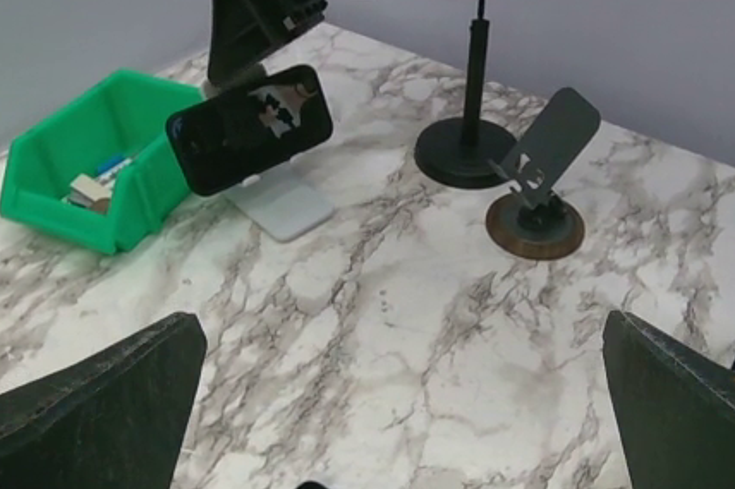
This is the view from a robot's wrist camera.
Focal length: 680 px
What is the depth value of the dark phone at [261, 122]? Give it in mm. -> 596 mm or so.
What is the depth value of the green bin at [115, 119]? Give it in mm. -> 670 mm or so.
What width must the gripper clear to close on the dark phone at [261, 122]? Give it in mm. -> Maybe 78 mm.
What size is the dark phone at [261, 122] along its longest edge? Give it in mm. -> close to 146 mm
